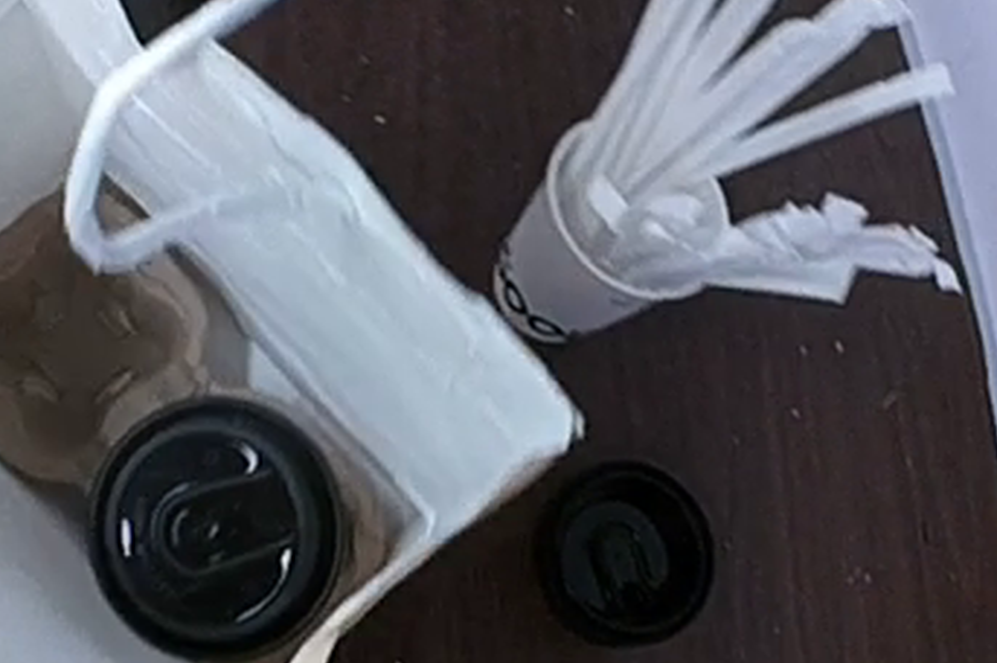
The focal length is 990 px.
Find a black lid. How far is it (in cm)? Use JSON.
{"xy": [623, 539], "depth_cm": 48.9}
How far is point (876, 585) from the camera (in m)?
0.571
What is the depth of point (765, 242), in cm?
30.7
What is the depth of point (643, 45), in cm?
38.4
